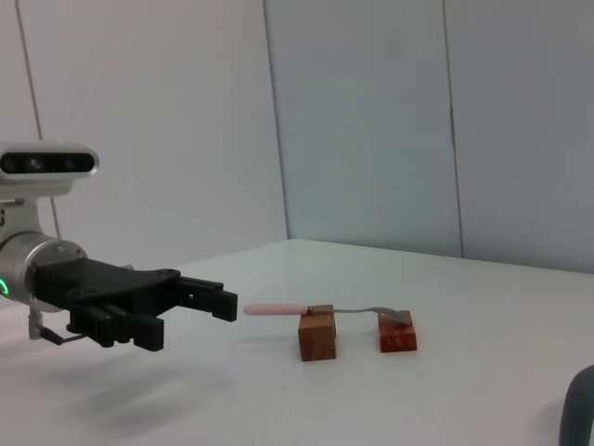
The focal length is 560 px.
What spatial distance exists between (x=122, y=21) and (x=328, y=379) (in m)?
0.66

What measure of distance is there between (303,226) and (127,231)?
0.32 meters

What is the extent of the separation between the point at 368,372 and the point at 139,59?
64.0cm

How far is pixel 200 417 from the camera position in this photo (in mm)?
404

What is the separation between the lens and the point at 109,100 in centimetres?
84.9

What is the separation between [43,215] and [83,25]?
279 millimetres

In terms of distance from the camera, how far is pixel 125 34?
85.5 cm

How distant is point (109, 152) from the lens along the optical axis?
2.811 feet

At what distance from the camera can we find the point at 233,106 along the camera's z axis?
0.98 metres

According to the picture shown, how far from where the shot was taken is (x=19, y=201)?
450 mm

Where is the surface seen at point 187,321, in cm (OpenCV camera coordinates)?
(-13.1, 10.9, 63.7)

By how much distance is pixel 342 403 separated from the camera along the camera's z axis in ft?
1.31

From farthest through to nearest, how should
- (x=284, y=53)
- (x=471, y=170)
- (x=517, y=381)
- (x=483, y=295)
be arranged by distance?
1. (x=284, y=53)
2. (x=471, y=170)
3. (x=483, y=295)
4. (x=517, y=381)

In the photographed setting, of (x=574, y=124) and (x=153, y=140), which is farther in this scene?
(x=153, y=140)

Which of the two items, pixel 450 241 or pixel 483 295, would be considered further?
pixel 450 241

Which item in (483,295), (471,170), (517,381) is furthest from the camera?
(471,170)

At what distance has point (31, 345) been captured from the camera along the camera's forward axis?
2.029 ft

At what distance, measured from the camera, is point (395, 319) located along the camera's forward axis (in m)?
0.49

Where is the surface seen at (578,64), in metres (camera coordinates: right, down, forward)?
(0.304, -0.176, 0.626)

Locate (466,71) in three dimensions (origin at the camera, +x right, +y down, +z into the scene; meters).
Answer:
(0.211, -0.198, 0.734)

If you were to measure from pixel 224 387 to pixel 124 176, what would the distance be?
518mm

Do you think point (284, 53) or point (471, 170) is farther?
point (284, 53)

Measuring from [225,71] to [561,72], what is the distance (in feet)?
1.77
